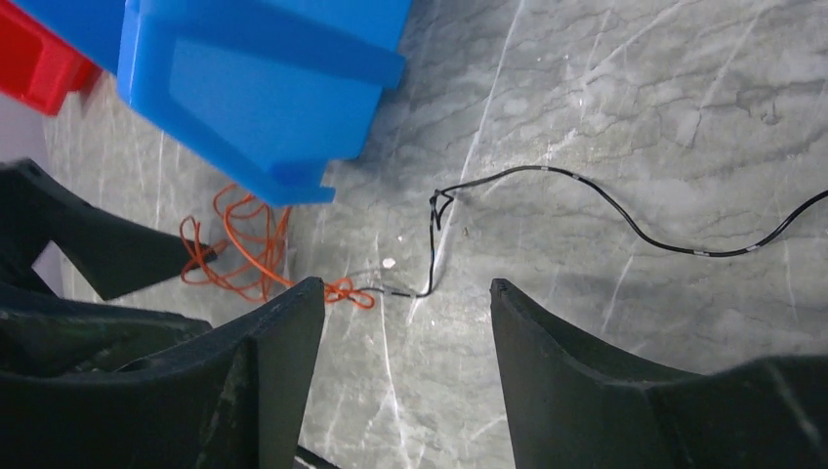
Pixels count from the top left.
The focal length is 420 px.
What direction, left or right, puts the gripper in line with the blue bin seen at (257, 77)?
Left

How far forward along the gripper's axis does the blue bin seen at (257, 77) sit relative to the gripper's fingertips (millimeters)? No need to be exact.
53 mm

